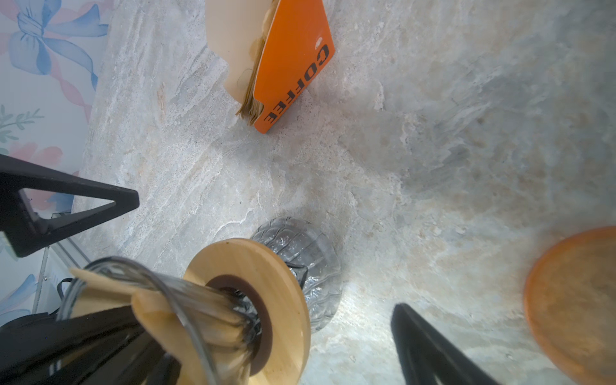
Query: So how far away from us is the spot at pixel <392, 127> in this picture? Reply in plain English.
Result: It's roughly 7.9 in from the lens.
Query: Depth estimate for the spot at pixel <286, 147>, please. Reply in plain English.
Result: 9.7 in, roughly.
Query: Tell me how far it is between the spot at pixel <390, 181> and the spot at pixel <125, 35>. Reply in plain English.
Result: Somewhere around 19.5 in.
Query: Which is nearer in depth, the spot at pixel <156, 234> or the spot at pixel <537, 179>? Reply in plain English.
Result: The spot at pixel <537, 179> is closer.
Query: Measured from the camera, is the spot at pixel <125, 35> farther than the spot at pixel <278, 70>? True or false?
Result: true
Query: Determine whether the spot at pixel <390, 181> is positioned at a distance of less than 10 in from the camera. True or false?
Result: true
